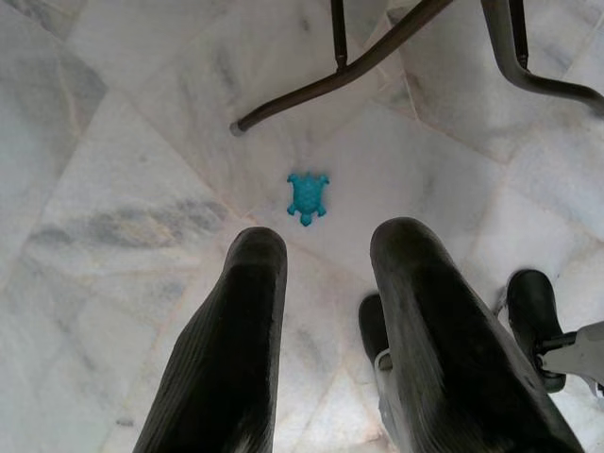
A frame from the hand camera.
camera range to the blue toy turtle (centimetres): 66.2
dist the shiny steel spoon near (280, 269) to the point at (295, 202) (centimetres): not in view
